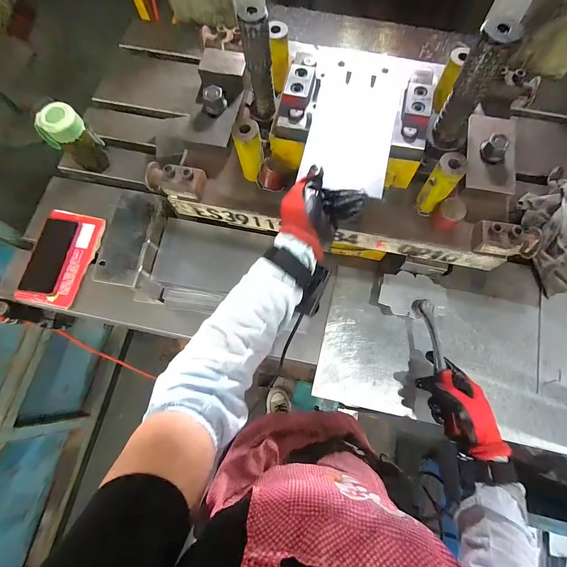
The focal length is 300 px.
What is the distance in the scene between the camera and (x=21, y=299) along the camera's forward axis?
64.3cm

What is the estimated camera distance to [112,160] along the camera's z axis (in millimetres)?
738

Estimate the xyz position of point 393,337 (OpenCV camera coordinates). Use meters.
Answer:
(0.215, 0.105, 0.557)

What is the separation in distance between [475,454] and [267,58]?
0.612 meters

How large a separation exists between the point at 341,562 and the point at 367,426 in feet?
4.060

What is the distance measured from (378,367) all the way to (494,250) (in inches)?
10.87

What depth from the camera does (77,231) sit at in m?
0.664

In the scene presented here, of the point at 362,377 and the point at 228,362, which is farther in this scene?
the point at 362,377

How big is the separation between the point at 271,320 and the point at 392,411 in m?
0.335

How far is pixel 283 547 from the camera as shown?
7.65 inches

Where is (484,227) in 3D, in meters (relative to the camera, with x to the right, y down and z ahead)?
(0.311, -0.085, 0.443)

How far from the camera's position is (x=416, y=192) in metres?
0.481

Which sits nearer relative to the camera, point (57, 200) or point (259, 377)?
point (57, 200)

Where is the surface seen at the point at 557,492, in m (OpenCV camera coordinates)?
(1.322, 1.010, 1.304)

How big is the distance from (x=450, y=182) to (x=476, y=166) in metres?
0.124

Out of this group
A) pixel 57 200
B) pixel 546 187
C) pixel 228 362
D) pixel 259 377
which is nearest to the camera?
pixel 228 362

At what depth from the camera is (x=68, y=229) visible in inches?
27.12

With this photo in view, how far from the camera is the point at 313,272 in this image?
0.381 metres

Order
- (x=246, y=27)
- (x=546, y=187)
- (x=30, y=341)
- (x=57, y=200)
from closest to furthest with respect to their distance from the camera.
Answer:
(x=246, y=27) < (x=546, y=187) < (x=57, y=200) < (x=30, y=341)

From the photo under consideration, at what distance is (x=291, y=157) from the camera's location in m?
0.506

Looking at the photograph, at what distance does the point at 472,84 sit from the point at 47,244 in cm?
81.5

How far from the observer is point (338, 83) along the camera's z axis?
476mm

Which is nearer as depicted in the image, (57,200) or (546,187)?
(546,187)
